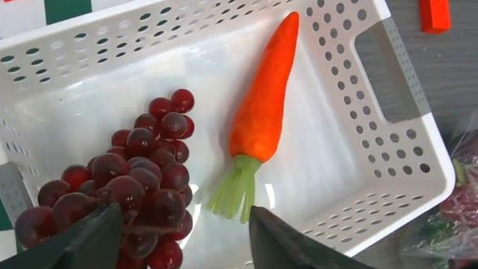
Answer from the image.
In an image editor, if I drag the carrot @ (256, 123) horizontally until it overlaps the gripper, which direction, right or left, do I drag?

left

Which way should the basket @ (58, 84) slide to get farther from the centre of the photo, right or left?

left

